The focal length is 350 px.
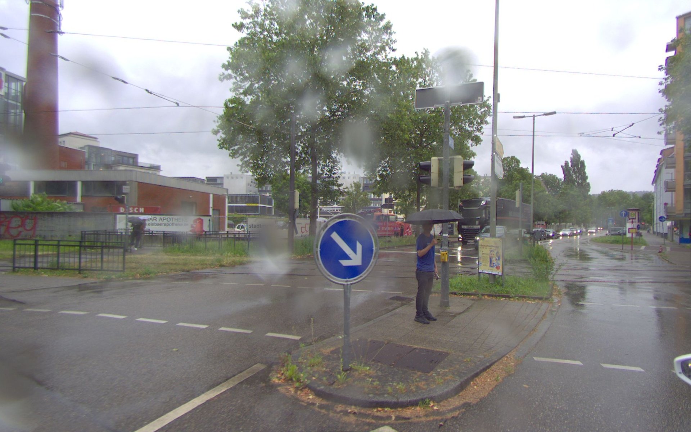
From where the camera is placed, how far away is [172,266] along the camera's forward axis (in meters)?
12.0

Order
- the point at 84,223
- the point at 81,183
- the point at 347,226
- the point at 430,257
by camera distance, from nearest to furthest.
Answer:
the point at 347,226
the point at 430,257
the point at 84,223
the point at 81,183

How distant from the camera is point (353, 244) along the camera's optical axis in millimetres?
3587

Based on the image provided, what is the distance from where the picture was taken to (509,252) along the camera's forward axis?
57.0 ft

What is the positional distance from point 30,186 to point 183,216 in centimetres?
1360

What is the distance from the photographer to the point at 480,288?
839 cm

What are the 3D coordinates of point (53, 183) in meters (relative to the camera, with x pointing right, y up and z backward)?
(-26.29, 2.98, -31.58)

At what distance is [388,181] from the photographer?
112ft

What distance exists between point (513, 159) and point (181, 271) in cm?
7445

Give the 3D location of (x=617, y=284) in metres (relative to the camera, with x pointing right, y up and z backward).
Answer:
(22.16, -5.25, -29.16)

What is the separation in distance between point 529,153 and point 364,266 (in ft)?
70.3

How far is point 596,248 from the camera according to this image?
3037cm

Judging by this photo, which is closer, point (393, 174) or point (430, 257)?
point (430, 257)

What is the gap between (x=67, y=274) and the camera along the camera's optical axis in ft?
33.5

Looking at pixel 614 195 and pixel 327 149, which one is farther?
pixel 614 195

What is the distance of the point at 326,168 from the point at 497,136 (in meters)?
15.5

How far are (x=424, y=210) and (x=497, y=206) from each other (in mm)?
40946

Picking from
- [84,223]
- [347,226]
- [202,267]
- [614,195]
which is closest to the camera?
[347,226]

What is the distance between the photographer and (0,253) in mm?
14861

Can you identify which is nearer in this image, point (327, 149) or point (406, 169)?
point (327, 149)

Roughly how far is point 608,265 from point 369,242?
34.2 m

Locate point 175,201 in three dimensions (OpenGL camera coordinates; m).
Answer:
(-15.45, 1.51, -31.66)

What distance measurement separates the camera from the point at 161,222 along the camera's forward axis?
23.6m
